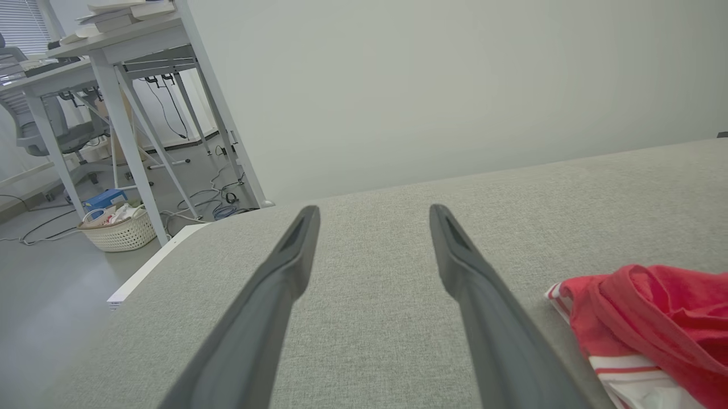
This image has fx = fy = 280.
> Range to the spot at pixel (173, 139) in cm? Roughly is fine. Leave out the unit.
243
> What distance separates the spot at pixel (543, 115) from the camera in cm? Roughly is fine. Leave out the unit.
61
> Looking at this photo, what's the depth of the spot at pixel (240, 88) in cm? Roughly is fine. Leave out the unit.
65
> Depth reading at the spot at pixel (476, 87) in cm? Roughly is fine. Leave out the unit.
60
> how about the spot at pixel (137, 262), is it farther than 64 cm from the camera
Answer yes or no.
yes
> Depth reading at the spot at pixel (598, 259) in cm? Roughly is fine. Leave out the unit.
26
> please estimate depth for the spot at pixel (603, 45)
(in cm) Roughly is fine. Leave out the unit.
53
